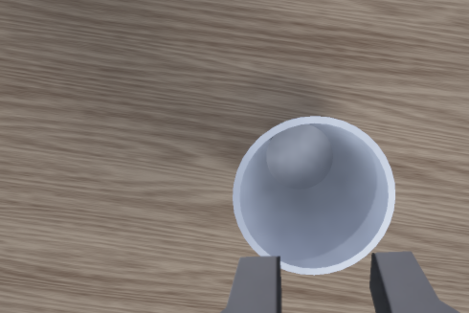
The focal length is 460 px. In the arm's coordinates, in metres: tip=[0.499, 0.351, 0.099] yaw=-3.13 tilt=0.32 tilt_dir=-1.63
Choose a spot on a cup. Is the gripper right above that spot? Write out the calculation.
Cup: at (314, 194)
Going straight down, the gripper lands at: (293, 155)
Offset right in the picture ~ 0.013 m
Offset up in the picture ~ -0.023 m
Picture right, in the arm's axes = (cos(yaw), sin(yaw)) = (cos(-3.13), sin(-3.13)) = (-1.000, -0.012)
Picture up, in the arm's axes = (-sin(yaw), cos(yaw)) = (0.012, -1.000)
Move = offset right * picture right + offset up * picture up = 0.013 * (-1.000, -0.012) + (-0.023) * (0.012, -1.000) = (-0.013, 0.023) m
Target = tip + move = (0.499, 0.351) + (-0.013, 0.023) = (0.486, 0.374) m
Length of the move = sqrt((-0.013)**2 + 0.023**2) = 0.026 m
Lined up (within 0.02 m)? 0.026 >= 0.02, so no
